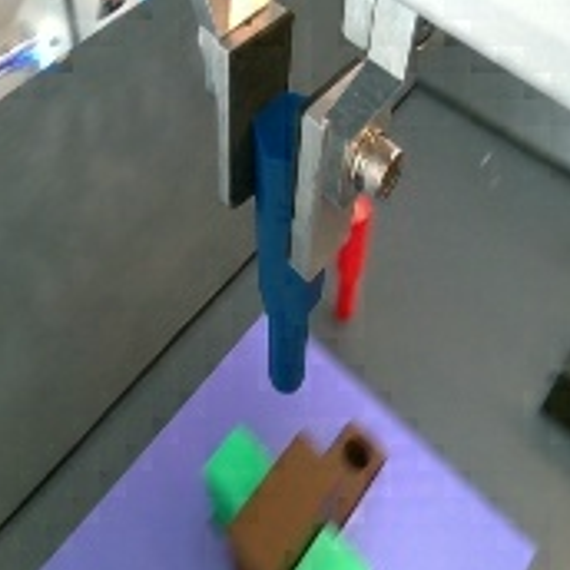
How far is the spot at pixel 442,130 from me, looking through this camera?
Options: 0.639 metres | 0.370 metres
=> 0.639 metres
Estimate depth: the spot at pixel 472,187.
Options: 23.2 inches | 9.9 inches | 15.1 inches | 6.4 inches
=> 23.2 inches
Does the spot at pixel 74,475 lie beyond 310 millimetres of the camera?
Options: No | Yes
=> Yes
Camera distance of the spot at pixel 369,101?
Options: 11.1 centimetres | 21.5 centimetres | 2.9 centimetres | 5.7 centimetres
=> 11.1 centimetres
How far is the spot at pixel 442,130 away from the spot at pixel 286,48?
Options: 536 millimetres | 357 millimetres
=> 536 millimetres
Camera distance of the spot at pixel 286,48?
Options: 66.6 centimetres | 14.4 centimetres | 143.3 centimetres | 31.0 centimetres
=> 14.4 centimetres
